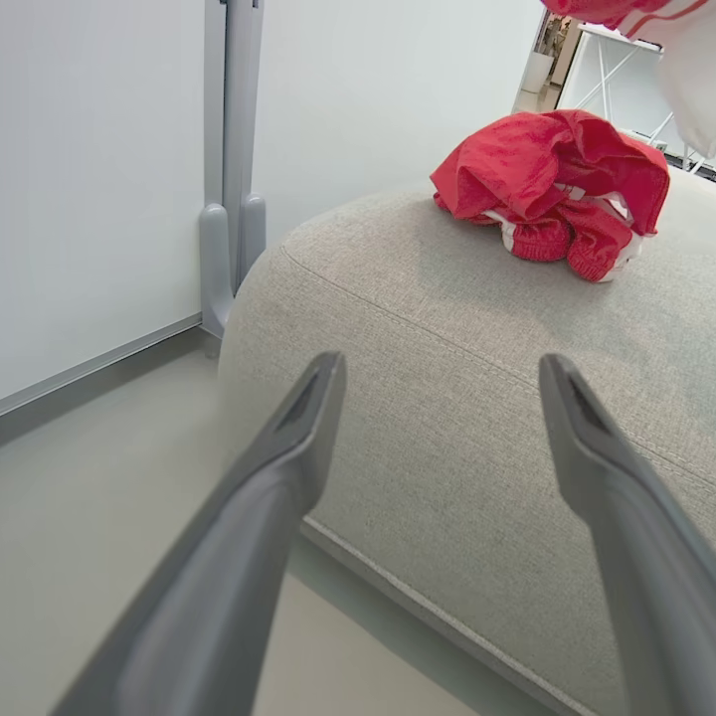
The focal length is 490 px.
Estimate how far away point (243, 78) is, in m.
0.572
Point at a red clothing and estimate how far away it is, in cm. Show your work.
Pixel: (544, 175)
Opposite edges: (469, 136), (645, 235)
Apparent size = sqrt((645 - 469)^2 + (235 - 136)^2) = 202 px
True size ≈ 15.9 cm
Distance = focal length * true size / apparent size = 490 * 15.9 / 202 = 38.6 cm
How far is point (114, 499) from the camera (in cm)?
51.4
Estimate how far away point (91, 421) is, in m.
0.585
